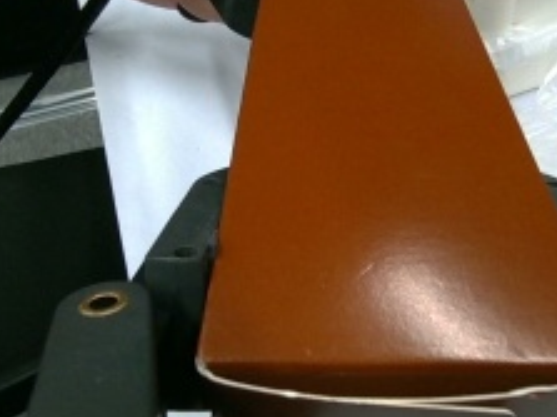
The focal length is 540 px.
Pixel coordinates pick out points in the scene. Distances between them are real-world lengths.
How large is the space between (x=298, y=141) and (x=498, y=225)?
0.118 ft

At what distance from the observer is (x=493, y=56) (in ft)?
0.792

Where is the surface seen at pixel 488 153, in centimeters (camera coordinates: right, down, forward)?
(3.6, -0.9, 9.0)

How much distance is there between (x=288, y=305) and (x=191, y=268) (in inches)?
0.57

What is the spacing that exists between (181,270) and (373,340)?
28 mm

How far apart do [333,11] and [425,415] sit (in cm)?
10.0

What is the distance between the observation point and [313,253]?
0.255 feet

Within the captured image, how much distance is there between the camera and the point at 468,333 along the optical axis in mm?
67

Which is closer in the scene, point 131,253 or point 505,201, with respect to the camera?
point 505,201

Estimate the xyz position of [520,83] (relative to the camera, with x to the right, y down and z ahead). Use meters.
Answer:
(0.119, -0.061, 0.254)

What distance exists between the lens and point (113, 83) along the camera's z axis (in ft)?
1.103

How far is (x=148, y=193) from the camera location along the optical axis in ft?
0.905

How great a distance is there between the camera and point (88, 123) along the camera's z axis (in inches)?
50.72

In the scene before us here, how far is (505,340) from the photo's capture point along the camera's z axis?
67mm

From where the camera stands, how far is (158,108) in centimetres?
31.7

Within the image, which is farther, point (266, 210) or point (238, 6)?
point (238, 6)

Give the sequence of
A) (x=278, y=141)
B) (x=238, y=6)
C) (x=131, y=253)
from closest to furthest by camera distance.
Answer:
(x=278, y=141), (x=238, y=6), (x=131, y=253)
